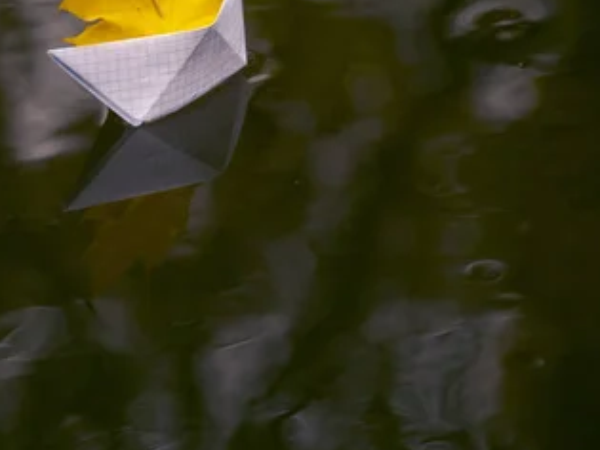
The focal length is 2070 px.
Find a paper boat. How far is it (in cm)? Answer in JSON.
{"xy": [164, 61], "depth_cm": 148.0}
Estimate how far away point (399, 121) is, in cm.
147.1
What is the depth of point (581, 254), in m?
1.376
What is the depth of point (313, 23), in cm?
156.2
